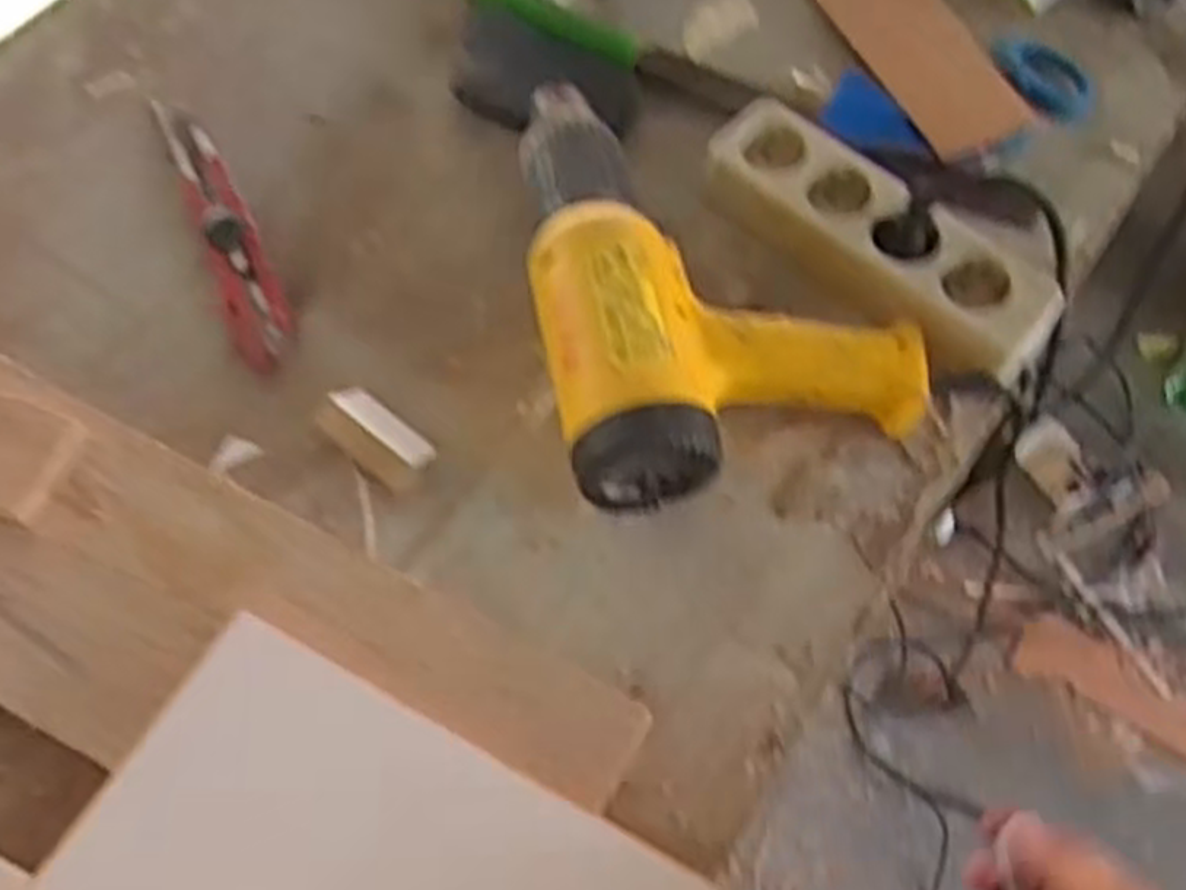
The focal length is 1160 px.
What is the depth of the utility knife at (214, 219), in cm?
62.5
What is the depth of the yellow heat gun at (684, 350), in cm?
60.4
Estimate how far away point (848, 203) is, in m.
0.600
